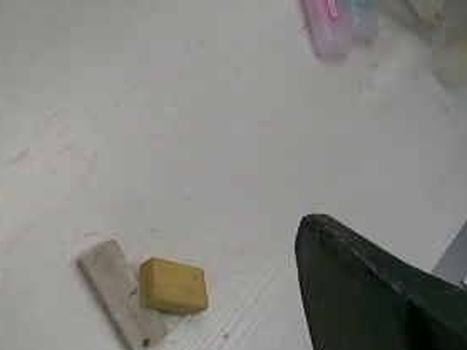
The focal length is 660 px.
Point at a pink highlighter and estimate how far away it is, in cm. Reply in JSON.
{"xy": [330, 34], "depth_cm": 40.7}
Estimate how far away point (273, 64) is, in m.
0.400
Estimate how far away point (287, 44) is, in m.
0.408
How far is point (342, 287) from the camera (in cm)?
11.8
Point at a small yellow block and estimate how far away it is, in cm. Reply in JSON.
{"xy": [171, 285], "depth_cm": 31.6}
